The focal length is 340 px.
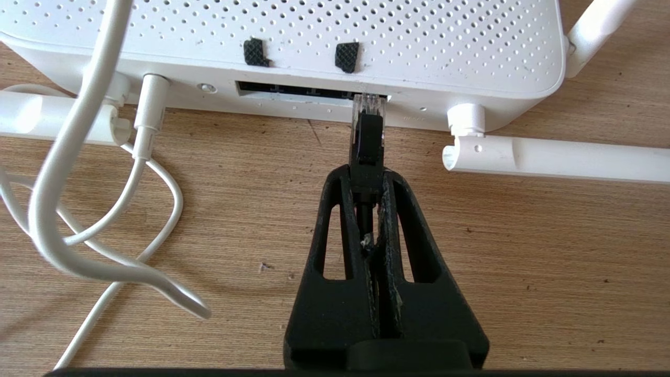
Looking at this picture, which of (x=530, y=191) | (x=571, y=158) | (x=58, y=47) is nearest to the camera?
(x=58, y=47)

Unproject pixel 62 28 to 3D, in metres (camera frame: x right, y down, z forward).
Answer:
(-0.090, -0.054, 0.110)

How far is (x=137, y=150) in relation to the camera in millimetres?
114

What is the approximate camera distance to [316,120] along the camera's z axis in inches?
5.92

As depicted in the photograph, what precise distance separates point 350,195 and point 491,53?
75 millimetres

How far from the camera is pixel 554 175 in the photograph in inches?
5.25

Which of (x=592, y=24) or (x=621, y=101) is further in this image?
(x=621, y=101)

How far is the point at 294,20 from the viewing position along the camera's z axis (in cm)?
11.8

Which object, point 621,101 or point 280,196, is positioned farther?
point 621,101

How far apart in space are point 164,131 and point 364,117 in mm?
85

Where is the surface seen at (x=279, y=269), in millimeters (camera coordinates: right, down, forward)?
(-22, 30, 134)

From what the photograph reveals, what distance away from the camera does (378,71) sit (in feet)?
0.387

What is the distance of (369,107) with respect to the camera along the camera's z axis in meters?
0.126

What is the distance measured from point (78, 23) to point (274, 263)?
10.6 centimetres

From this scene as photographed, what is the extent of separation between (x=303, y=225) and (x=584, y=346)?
0.128 metres

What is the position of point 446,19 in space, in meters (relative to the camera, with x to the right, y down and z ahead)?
(0.040, -0.063, 0.124)

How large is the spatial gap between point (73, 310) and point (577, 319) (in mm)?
200

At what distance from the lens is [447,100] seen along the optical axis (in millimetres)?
127

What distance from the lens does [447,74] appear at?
12.0 centimetres

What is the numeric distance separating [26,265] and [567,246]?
219 millimetres

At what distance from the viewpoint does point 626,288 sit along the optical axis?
0.487ft

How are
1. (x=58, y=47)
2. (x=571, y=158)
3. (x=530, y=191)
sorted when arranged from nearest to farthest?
(x=58, y=47)
(x=571, y=158)
(x=530, y=191)
